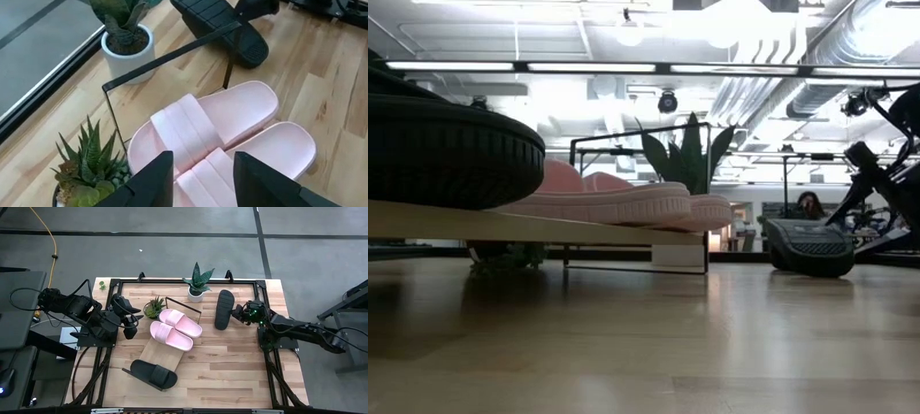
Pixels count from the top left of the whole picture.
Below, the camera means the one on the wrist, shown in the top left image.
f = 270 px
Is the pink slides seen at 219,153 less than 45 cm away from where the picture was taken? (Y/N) Y
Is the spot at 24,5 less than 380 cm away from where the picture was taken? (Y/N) Y
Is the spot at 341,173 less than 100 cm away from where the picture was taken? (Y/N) Y
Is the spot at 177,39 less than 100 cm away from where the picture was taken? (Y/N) Y
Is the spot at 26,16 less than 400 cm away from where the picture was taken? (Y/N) Y
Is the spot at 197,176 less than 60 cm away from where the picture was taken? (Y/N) Y
